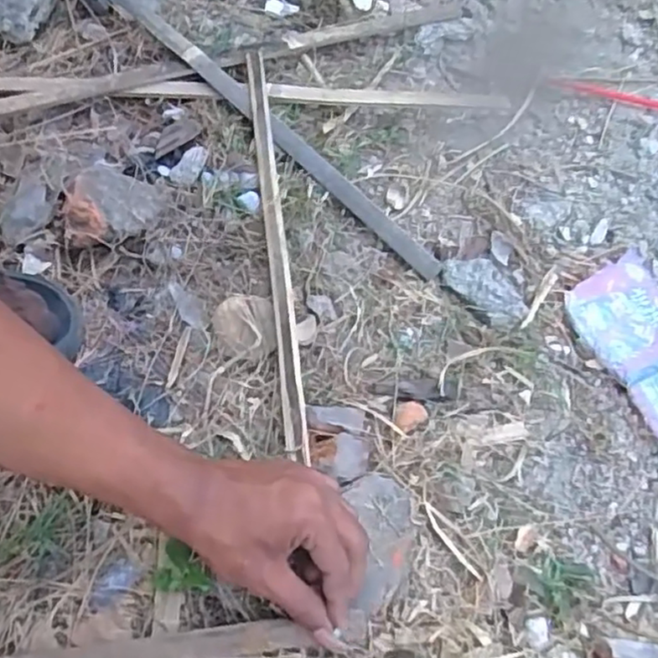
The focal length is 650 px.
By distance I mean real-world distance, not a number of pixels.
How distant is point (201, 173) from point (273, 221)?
85 millimetres

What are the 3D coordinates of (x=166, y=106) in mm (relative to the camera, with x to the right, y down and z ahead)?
(-160, -219, 605)

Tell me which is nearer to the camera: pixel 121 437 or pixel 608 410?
pixel 121 437

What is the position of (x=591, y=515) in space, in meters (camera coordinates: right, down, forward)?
(0.189, 0.132, 0.502)

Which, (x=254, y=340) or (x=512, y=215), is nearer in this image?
(x=254, y=340)

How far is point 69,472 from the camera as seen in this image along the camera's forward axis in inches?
13.37

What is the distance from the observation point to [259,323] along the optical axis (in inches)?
20.41

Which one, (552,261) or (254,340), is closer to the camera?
(254,340)

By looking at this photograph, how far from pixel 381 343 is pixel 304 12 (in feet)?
1.250

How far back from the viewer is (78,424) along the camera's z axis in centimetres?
33.1

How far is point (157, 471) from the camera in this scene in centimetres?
36.6

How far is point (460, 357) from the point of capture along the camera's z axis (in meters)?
0.522

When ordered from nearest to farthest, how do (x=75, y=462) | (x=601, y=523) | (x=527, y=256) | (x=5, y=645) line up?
(x=75, y=462), (x=5, y=645), (x=601, y=523), (x=527, y=256)

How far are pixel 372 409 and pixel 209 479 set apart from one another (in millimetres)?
160

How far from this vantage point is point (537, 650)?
17.66 inches

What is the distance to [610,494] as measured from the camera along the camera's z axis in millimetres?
512

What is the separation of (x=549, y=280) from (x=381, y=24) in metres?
0.318

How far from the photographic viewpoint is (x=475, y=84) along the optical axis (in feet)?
2.138

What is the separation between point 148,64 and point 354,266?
297mm

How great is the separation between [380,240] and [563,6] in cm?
38.9

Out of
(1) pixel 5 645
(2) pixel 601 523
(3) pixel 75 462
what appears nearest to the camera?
(3) pixel 75 462

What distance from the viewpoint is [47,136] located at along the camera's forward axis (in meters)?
0.579

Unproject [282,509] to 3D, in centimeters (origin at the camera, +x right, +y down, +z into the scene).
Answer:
(-2.8, 10.2, 38.4)
